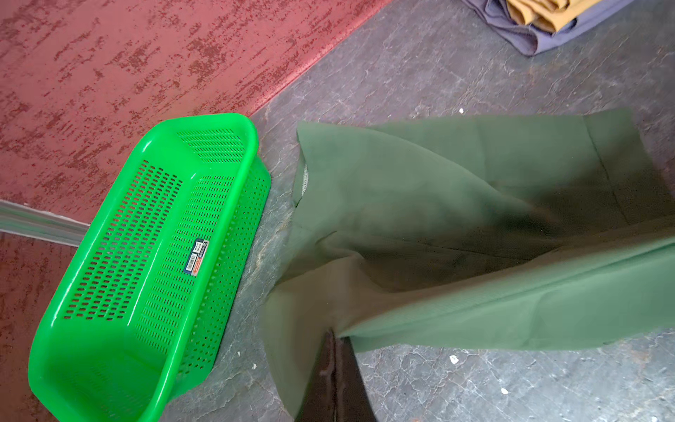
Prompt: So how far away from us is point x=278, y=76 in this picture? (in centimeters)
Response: 48.9 cm

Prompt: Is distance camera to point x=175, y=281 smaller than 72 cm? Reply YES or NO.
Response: YES

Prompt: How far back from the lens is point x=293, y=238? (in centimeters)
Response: 33.3 cm

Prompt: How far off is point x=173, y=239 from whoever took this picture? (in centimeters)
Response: 42.8 cm

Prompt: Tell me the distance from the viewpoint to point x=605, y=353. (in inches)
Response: 7.9 in

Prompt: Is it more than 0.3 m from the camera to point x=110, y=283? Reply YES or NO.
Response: YES

